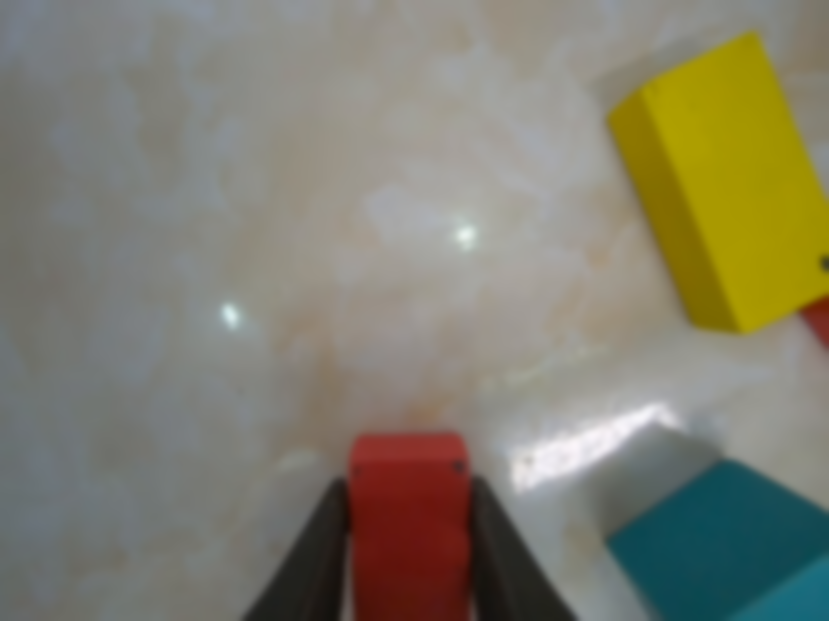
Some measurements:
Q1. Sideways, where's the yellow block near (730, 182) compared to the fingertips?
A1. 71 millimeters to the right

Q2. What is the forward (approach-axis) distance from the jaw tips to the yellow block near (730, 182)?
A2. ~17 millimeters

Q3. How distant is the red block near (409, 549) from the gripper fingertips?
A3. ~16 millimeters

